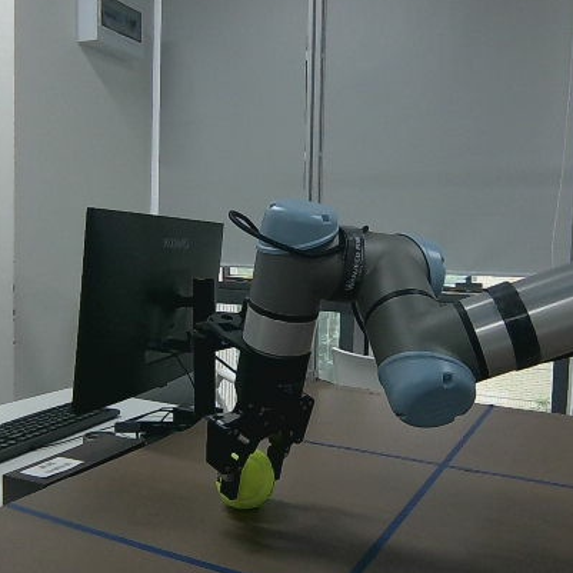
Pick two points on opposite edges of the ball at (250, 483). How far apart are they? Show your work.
True span: about 6.5 cm
Endpoints: (225, 504), (272, 466)
Span in the image = sqrt((272 - 225)^2 + (504 - 466)^2) = 60 px
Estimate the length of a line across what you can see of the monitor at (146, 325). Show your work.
True span: about 31.7 cm
Endpoints: (141, 397), (155, 214)
Span in the image = sqrt((155 - 141)^2 + (397 - 214)^2) = 184 px
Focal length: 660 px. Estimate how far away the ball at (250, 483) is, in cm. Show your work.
Distance from the camera = focal length * true span / span in the image = 660 * 6.5 / 60 = 71.5 cm
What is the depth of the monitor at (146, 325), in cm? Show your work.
Distance from the camera = focal length * true span / span in the image = 660 * 31.7 / 184 = 113.7 cm
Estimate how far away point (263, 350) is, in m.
0.651
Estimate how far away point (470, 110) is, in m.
2.347
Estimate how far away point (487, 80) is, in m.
2.320
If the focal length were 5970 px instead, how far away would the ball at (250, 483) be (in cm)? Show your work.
Distance from the camera = focal length * true span / span in the image = 5970 * 6.5 / 60 = 646.8 cm
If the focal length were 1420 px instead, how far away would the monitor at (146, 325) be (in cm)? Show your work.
Distance from the camera = focal length * true span / span in the image = 1420 * 31.7 / 184 = 244.6 cm
